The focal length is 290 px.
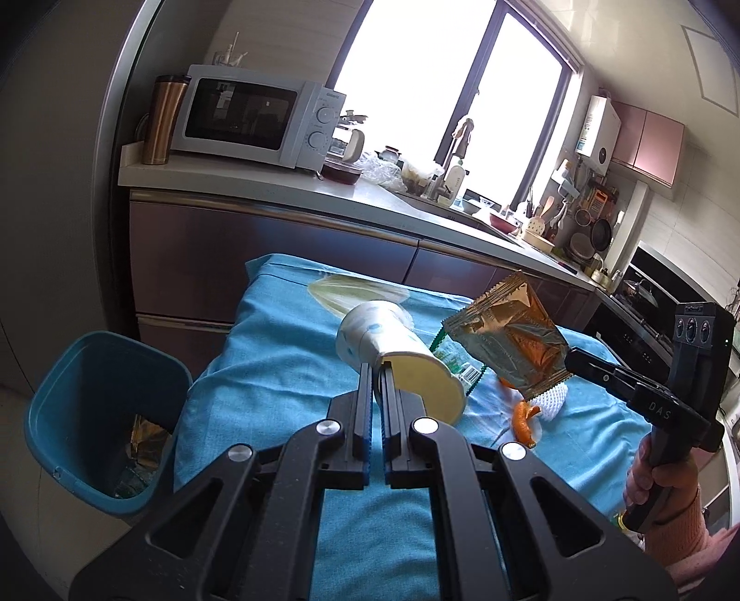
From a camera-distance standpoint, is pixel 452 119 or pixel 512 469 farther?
pixel 452 119

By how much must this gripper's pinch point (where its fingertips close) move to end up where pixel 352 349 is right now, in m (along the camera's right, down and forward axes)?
(-0.011, -0.008, 0.022)

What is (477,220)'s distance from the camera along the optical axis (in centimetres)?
133.0

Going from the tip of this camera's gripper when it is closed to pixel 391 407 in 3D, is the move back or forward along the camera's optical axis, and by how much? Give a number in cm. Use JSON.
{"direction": "back", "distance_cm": 4.1}

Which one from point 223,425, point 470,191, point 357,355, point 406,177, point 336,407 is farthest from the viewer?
point 470,191

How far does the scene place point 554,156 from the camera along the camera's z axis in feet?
4.612

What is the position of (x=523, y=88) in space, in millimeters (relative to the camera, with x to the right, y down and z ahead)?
(911, -1280, 1191)

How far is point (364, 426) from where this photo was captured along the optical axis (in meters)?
0.080

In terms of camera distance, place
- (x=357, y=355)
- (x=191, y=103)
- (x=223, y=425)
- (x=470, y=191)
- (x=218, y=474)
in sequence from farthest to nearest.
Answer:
1. (x=470, y=191)
2. (x=191, y=103)
3. (x=223, y=425)
4. (x=357, y=355)
5. (x=218, y=474)

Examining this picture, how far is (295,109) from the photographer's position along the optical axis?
1.853 ft

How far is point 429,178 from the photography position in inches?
43.96

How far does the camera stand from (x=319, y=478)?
0.066m

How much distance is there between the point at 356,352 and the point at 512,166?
1.844m

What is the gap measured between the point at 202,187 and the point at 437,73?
4.065ft

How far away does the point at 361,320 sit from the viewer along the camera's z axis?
0.533 ft

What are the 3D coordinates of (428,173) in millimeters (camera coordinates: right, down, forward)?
(234, -525, 1097)

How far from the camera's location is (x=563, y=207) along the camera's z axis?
5.000ft

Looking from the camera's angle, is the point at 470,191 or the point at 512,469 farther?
the point at 470,191

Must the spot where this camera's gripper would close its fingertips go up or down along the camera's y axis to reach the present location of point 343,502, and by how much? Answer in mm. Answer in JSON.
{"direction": "down", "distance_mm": 109}

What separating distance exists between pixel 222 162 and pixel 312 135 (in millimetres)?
249

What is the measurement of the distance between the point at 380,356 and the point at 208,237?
56.2 centimetres

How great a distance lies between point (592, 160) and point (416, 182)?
138.3cm

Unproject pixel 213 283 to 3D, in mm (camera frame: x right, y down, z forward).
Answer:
(-372, -37, 593)

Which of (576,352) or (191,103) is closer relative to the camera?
(576,352)

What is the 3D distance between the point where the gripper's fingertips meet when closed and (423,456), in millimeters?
62

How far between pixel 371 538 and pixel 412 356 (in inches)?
5.52

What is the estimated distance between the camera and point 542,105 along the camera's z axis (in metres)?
1.291
